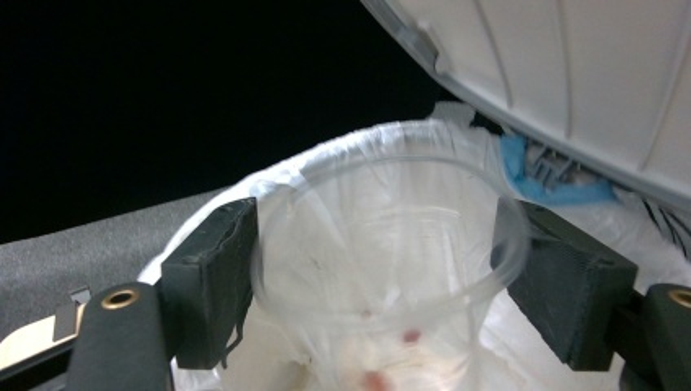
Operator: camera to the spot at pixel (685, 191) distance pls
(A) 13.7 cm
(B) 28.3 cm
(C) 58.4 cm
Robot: (A)
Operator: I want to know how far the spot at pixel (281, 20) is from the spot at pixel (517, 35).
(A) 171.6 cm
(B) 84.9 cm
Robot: (B)
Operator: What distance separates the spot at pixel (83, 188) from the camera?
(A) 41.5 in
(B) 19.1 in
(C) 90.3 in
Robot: (A)
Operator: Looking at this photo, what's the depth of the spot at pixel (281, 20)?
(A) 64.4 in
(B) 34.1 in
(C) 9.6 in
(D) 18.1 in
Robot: (B)
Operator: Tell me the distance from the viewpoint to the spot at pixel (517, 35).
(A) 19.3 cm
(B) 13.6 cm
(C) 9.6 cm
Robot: (B)
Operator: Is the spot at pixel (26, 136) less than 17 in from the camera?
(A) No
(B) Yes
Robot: (A)
